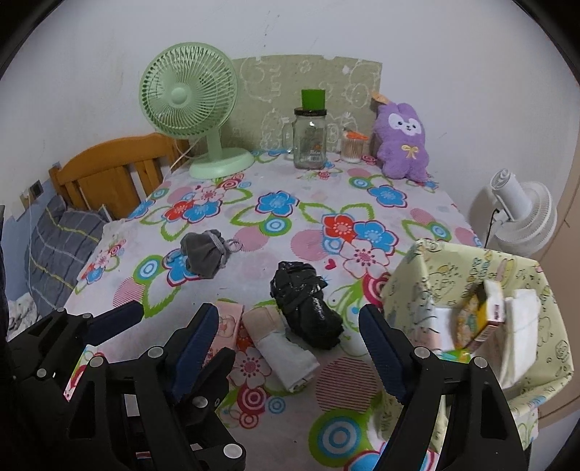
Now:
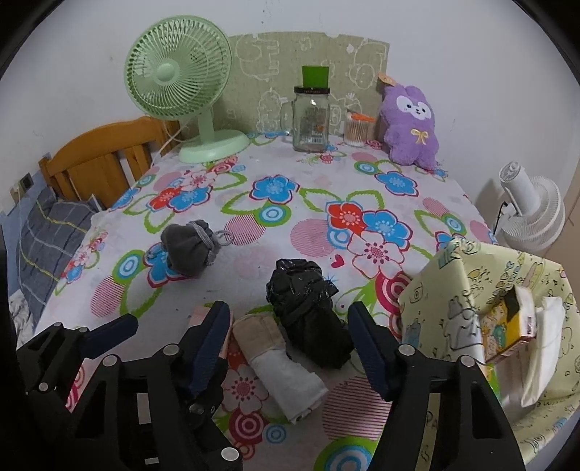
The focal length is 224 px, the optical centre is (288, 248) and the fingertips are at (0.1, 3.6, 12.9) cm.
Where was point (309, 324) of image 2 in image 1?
[304, 312]
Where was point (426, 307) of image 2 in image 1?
[399, 296]
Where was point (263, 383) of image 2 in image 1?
[266, 361]
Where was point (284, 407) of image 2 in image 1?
[283, 379]
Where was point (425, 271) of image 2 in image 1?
[398, 267]
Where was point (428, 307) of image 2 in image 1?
[400, 296]
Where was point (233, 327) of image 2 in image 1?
[243, 316]
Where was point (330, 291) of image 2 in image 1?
[320, 285]
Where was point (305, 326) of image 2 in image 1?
[301, 314]
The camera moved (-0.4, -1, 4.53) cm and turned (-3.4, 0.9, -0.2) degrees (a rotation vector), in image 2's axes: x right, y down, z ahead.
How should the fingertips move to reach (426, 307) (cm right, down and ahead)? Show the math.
In image 1: (399, 296)
Lens distortion: too large to triangulate
Depth ≈ 13.3 cm
Right of the camera ≈ 9.8 cm
Down from the camera ≈ 4.2 cm
From the fingertips = (right, down, depth) − fingertips = (9.8, 4.2, 13.3) − (0.1, 3.6, 12.9) = (9.7, 0.6, 0.4) cm
Between the fingers? no
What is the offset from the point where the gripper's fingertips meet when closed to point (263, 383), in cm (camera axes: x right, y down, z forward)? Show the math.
In image 1: (266, 361)
Lens distortion: too large to triangulate
Depth ≈ 14.6 cm
Right of the camera ≈ -1.9 cm
Down from the camera ≈ 10.2 cm
From the fingertips = (right, down, depth) − fingertips = (-1.9, 10.2, 14.6) − (0.1, 3.6, 12.9) = (-2.0, 6.6, 1.7) cm
Between the fingers? no
